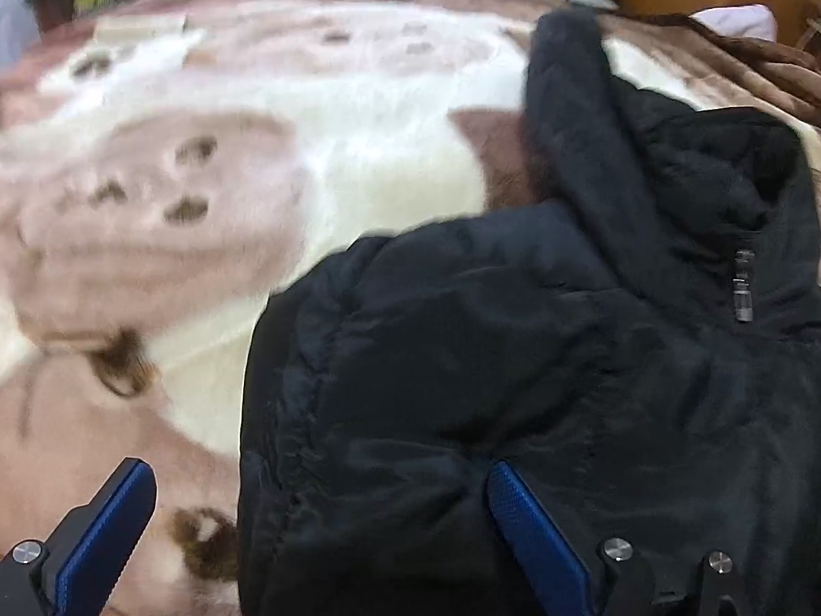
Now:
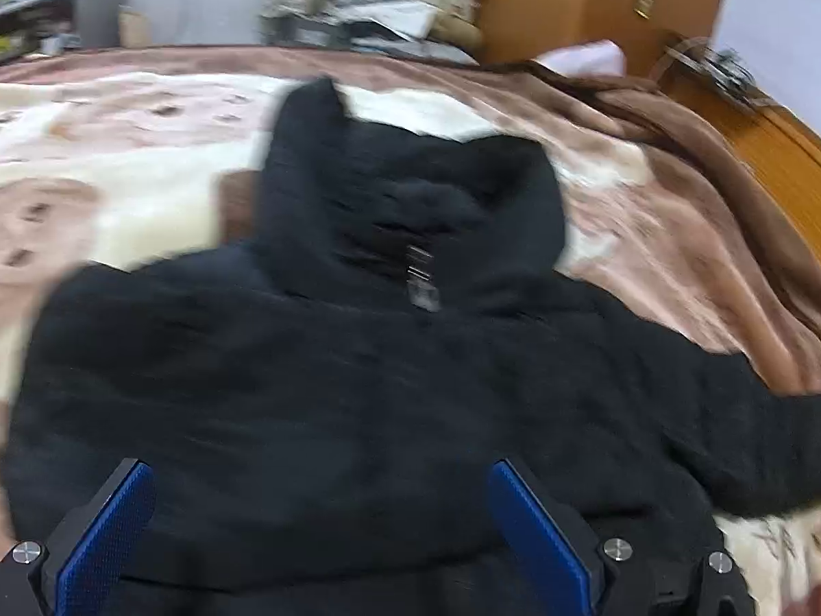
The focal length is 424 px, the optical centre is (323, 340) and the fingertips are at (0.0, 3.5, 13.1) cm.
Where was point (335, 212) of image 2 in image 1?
[653, 186]
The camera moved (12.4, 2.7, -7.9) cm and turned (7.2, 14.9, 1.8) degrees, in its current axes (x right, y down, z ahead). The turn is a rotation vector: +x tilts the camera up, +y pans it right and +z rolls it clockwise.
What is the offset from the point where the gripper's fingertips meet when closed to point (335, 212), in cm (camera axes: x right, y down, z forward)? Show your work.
Same point in image 1: (653, 186)
Lens distortion: too large to triangulate
Depth ≈ 30.5 cm
Right of the camera ≈ 0.9 cm
Down from the camera ≈ -9.5 cm
Offset = (right, down, depth) − fingertips = (0.9, -9.5, 30.5) − (0.0, 3.5, 13.1) = (0.9, -13.0, 17.4) cm
Between the fingers? no
